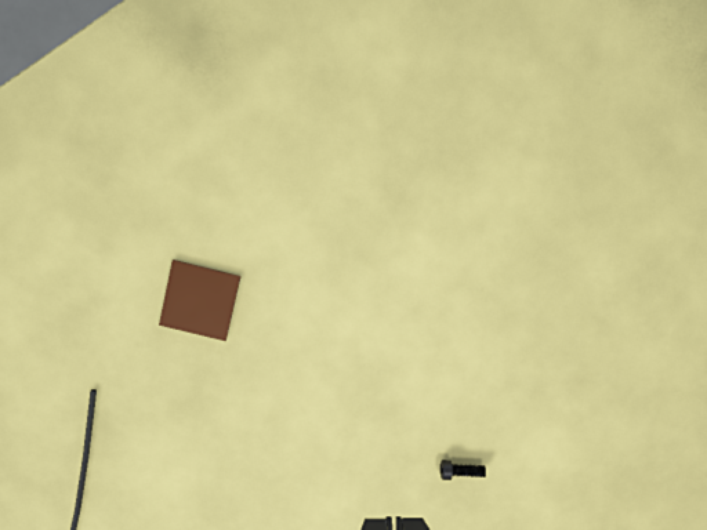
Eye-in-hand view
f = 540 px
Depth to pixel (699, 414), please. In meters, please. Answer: 0.448
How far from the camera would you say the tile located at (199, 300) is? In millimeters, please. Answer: 422
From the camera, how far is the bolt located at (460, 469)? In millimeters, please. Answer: 441
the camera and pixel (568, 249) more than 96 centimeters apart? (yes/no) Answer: no
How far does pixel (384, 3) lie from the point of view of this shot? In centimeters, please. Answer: 39.3
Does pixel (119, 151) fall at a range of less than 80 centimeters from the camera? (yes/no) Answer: yes
